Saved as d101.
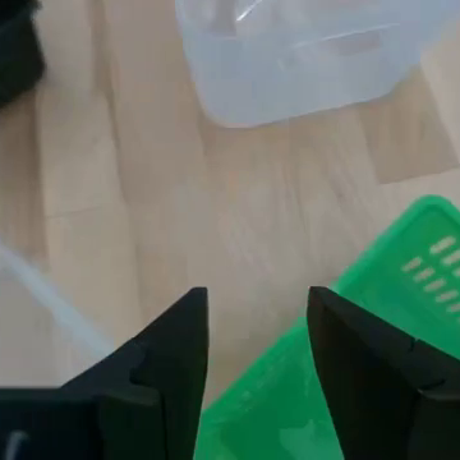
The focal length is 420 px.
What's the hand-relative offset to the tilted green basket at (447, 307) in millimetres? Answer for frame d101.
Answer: 94 mm right, 42 mm down, 68 mm forward.
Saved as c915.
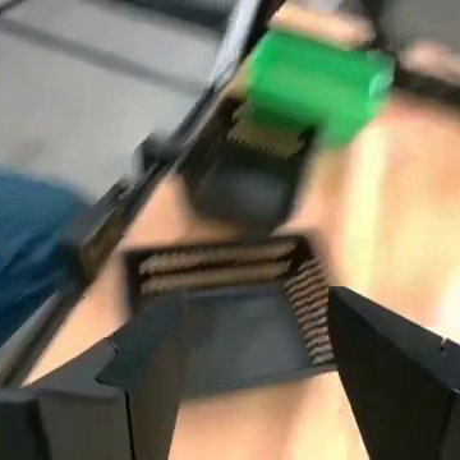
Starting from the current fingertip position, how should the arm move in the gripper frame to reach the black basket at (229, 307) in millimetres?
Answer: 1 mm left, 119 mm down, 196 mm forward.
